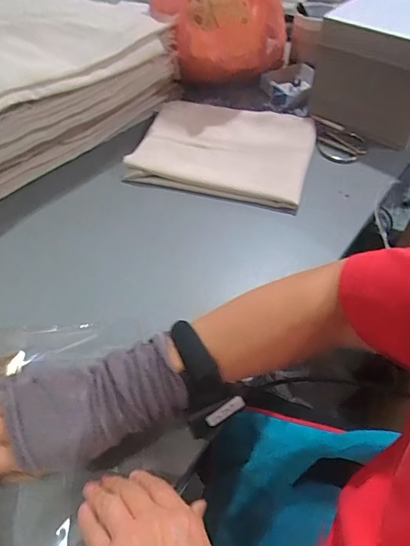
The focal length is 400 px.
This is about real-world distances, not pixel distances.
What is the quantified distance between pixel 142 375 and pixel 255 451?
247 millimetres

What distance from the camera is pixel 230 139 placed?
69.8 centimetres

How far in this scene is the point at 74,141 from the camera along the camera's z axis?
26.29 inches

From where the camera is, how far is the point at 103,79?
614 millimetres

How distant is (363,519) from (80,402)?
0.238 meters

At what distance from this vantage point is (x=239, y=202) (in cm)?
62.1

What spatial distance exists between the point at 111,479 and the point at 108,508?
0.040 metres

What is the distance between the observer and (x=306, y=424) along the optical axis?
0.518 metres

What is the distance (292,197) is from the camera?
0.607m

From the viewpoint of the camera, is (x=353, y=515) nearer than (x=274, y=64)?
Yes

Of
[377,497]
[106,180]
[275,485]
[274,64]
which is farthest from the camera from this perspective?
[274,64]

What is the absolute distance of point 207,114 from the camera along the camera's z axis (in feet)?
2.415

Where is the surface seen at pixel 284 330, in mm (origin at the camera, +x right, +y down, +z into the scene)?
(67, 49, 335)

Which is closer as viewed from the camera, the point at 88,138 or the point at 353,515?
the point at 353,515

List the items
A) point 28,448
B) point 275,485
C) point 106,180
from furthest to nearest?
point 106,180 → point 275,485 → point 28,448

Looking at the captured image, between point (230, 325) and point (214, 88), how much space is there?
602 mm

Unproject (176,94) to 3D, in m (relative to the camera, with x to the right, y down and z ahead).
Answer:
(-0.055, -0.349, 0.774)

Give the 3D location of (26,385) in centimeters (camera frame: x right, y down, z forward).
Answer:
(-15.3, 9.7, 34.1)

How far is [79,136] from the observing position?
66.5 centimetres

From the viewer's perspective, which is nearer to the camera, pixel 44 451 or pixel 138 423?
pixel 44 451

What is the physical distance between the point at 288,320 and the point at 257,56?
62.9cm

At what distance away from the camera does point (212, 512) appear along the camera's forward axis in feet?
1.672

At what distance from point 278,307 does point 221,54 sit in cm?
53.7
